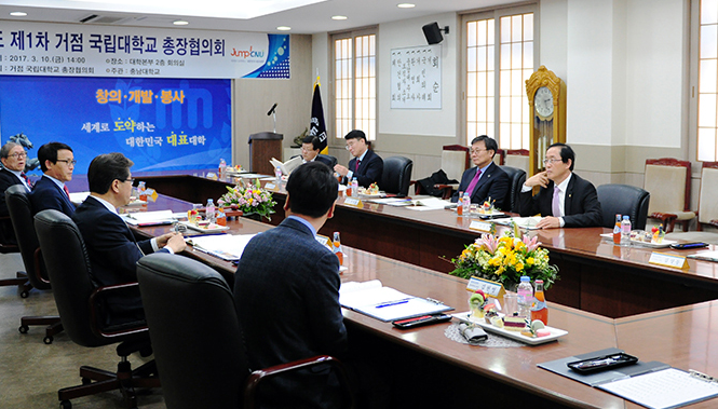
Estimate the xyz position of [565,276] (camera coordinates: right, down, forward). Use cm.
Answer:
(109, 38, 419)

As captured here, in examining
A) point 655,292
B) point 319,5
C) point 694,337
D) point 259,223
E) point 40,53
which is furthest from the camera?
point 40,53

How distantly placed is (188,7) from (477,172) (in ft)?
18.3

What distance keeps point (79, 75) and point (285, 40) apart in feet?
10.1

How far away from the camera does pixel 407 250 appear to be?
5.60m

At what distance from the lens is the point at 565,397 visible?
1910mm

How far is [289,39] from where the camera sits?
12.5m

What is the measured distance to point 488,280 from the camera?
269cm

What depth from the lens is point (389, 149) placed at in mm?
10915

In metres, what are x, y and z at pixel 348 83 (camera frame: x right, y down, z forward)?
(-0.16, -1.79, 11.89)

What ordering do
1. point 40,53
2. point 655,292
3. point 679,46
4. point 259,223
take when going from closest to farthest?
point 655,292
point 259,223
point 679,46
point 40,53

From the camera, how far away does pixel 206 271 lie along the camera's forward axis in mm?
2211

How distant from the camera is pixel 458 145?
958 centimetres

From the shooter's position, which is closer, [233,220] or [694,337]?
[694,337]

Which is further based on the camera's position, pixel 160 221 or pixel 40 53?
pixel 40 53

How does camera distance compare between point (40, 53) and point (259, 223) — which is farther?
point (40, 53)

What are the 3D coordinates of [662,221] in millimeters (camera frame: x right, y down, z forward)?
(2590, 147, 6732)

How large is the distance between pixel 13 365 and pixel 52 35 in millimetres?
7416

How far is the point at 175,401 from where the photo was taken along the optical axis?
2.38 meters

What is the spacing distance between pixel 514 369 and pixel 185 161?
411 inches

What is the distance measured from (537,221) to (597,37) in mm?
3335

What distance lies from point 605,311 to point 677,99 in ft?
12.6

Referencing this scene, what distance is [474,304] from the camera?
8.47 feet
